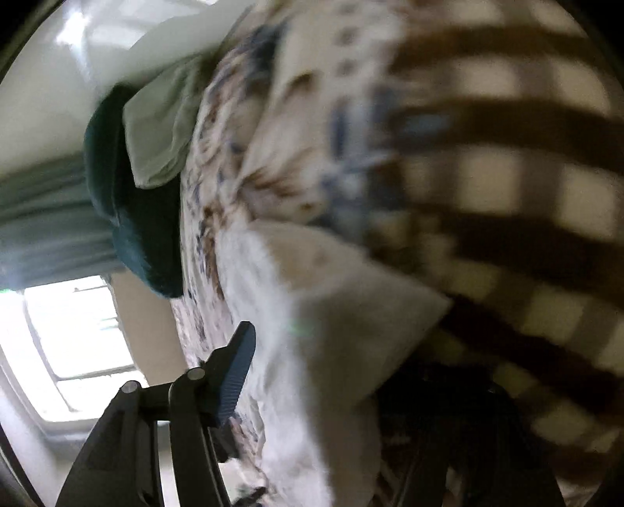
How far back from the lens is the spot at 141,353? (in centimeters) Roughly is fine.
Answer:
153 centimeters
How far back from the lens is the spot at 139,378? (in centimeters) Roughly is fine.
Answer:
156 centimeters
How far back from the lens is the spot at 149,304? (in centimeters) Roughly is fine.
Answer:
154 centimeters
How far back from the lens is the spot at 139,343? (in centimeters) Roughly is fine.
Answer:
151 centimeters
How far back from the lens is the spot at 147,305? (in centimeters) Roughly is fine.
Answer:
153 centimeters
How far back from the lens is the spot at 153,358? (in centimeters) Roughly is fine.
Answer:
160 centimeters
